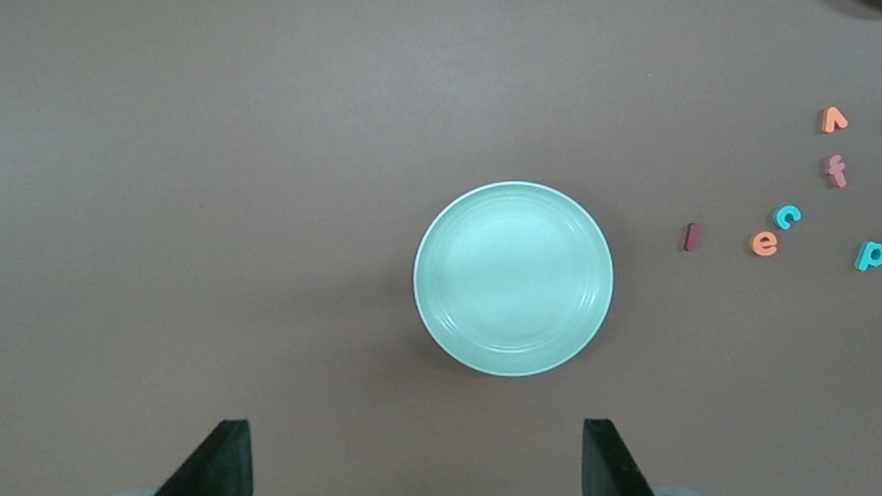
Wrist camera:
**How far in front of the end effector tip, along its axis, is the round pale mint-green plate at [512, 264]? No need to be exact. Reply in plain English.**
The approach depth from the fingertips to the round pale mint-green plate at [512, 264] is about 41 cm.

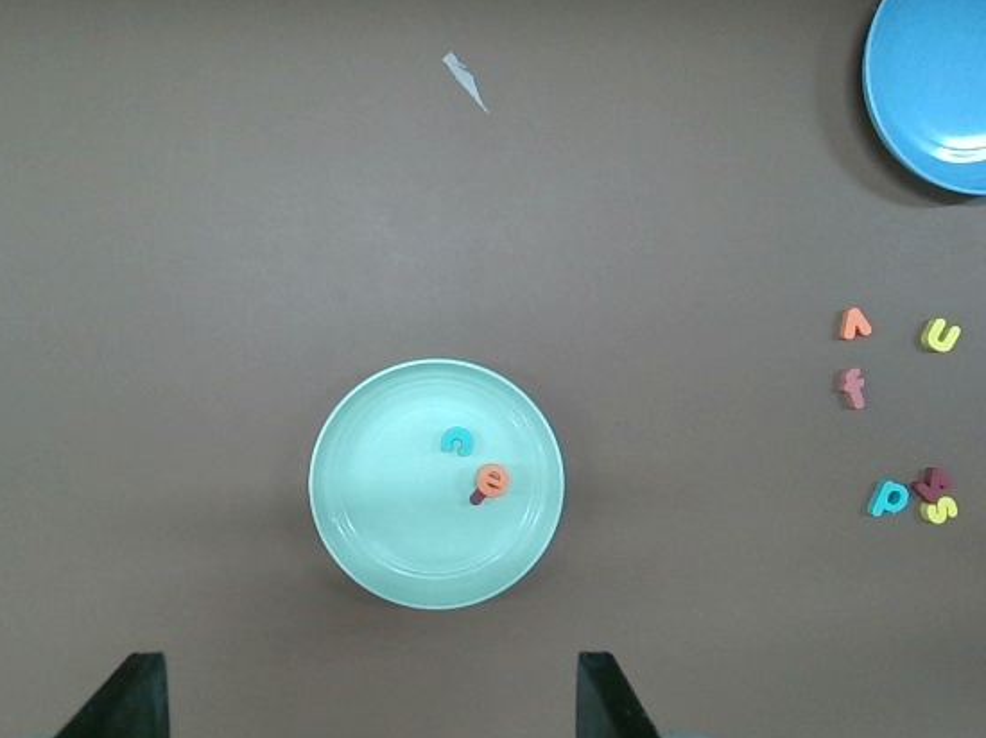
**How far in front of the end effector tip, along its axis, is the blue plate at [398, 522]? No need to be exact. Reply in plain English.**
The approach depth from the fingertips to the blue plate at [398, 522] is about 39 cm.

